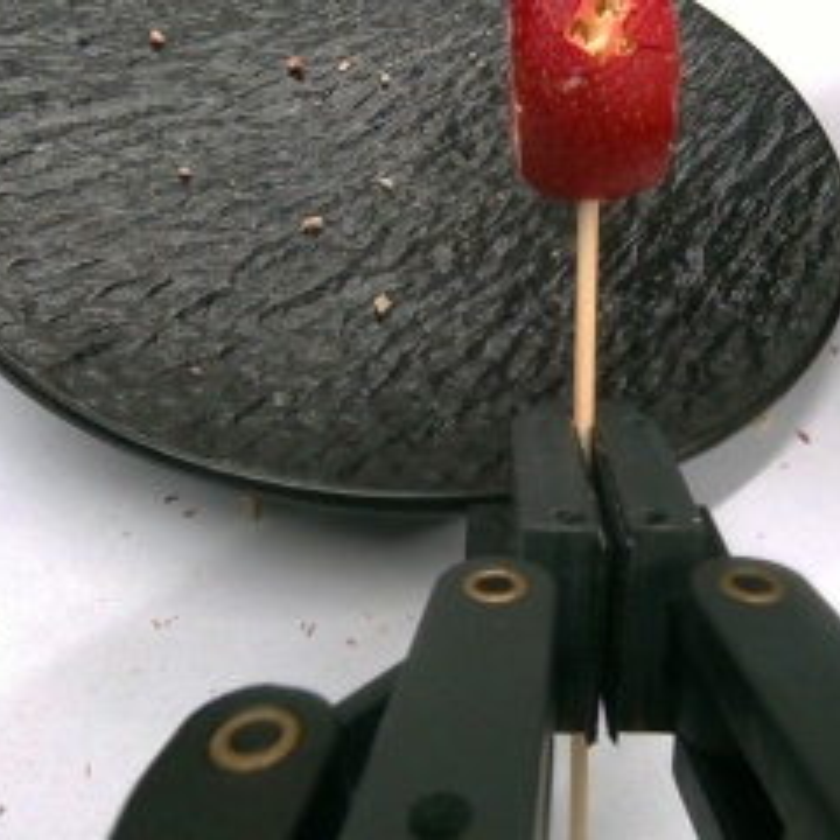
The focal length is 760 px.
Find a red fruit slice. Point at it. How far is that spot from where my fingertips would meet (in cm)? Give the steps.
Where the fingertips would meet: at (565, 470), depth ≈ 11.4 cm
Red fruit slice: at (596, 50), depth ≈ 8.3 cm
Ahead = object depth - fingertip depth = 8.3 - 11.4 = -3.1 cm
Right of the fingertips ≈ 0.1 cm
Down from the fingertips ≈ -4.8 cm
Straight-line distance = sqrt(ahead^2 + right^2 + down^2) = sqrt((-3.1)^2 + 0.1^2 + (-4.8)^2) = 5.7 cm
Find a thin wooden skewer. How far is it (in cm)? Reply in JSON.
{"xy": [575, 796], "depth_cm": 9.1}
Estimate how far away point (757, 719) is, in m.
0.058
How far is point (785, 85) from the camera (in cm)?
20.6
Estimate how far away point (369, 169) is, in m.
0.183
